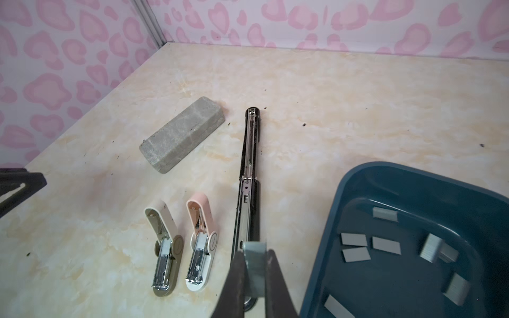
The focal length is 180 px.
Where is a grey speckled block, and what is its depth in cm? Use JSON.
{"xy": [181, 135], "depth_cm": 32.3}
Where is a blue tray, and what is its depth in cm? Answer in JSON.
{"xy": [393, 285], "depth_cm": 18.6}
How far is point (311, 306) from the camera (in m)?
0.149
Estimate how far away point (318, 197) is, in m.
0.253
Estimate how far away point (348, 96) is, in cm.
34.7
